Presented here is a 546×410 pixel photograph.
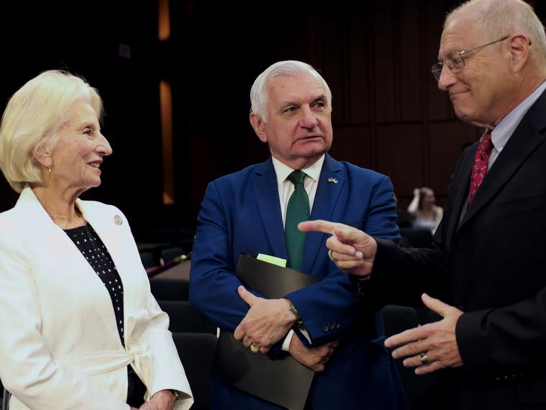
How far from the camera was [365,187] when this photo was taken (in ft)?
6.89

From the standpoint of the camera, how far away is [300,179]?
2132mm

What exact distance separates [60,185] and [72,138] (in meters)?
0.16

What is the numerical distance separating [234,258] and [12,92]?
7916mm

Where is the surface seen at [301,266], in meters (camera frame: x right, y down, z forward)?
(0.09, 0.20, 2.03)

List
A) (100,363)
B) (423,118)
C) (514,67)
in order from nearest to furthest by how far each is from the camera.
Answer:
(514,67)
(100,363)
(423,118)

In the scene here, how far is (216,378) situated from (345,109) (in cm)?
1199

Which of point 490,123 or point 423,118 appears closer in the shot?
point 490,123

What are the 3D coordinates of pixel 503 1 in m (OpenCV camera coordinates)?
(0.59, -0.52, 1.62)

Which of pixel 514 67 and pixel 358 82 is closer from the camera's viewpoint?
pixel 514 67

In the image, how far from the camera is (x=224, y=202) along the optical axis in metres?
2.16

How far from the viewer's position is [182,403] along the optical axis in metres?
2.04

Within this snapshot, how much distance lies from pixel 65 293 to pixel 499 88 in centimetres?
130

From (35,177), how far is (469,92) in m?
1.30

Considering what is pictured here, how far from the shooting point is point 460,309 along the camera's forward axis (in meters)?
1.60

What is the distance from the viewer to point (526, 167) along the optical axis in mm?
1525

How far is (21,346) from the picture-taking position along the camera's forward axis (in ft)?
5.57

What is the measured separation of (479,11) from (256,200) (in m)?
0.90

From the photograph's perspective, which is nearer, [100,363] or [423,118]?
[100,363]

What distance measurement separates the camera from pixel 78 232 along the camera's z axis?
201 cm

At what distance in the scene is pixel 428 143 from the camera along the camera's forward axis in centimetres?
1323

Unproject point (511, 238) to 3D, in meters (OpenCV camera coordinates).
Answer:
(0.56, 0.08, 1.49)

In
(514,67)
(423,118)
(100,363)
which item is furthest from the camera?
(423,118)
